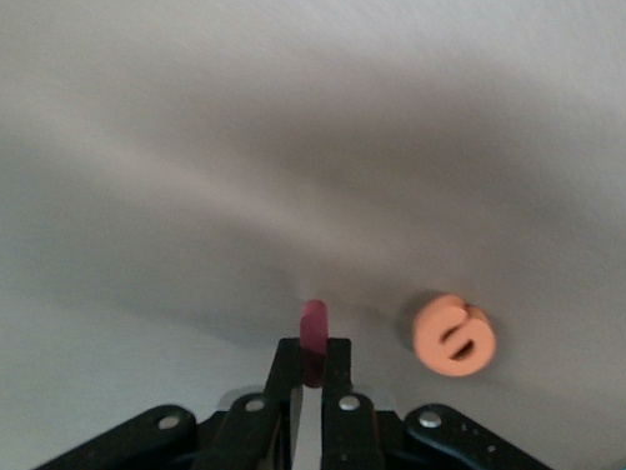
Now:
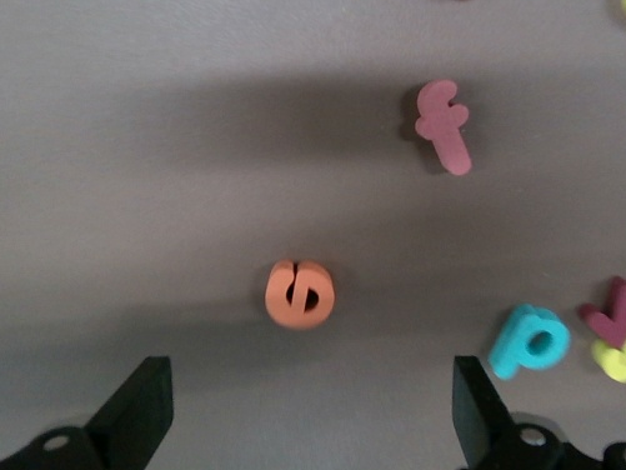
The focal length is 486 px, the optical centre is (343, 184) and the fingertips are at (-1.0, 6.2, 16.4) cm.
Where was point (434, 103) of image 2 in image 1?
out of view
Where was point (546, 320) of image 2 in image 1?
out of view
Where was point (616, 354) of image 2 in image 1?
out of view
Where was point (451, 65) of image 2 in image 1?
out of view
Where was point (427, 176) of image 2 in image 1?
out of view
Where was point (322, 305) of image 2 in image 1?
[472, 362]
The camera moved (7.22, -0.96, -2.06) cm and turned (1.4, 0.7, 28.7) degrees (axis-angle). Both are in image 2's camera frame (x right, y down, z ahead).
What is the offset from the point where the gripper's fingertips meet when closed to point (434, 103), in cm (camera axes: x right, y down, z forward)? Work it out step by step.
In image 1: out of view, so can't triangulate
Depth by eye ≈ 16.0 cm
Right of the camera = (x - centre x) × depth / focal length = (434 - 343) × 16.0 / 486 = 3.0 cm
Down from the camera = (y - centre y) × depth / focal length = (103 - 184) × 16.0 / 486 = -2.7 cm
Offset = (right, down, depth) - fingertips = (3.0, -2.7, 16.0) - (-1.0, 6.2, 16.4) = (4.0, -8.9, -0.4) cm
Between the fingers? no
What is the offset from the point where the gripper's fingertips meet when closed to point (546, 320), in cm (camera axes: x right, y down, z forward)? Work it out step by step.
In image 1: out of view, so can't triangulate
Depth by eye ≈ 18.9 cm
Right of the camera = (x - centre x) × depth / focal length = (546 - 343) × 18.9 / 486 = 7.9 cm
Down from the camera = (y - centre y) × depth / focal length = (320 - 184) × 18.9 / 486 = 5.3 cm
Offset = (right, down, depth) - fingertips = (7.9, 5.3, 18.9) - (-1.0, 6.2, 16.4) = (8.9, -0.9, 2.5) cm
Between the fingers? no
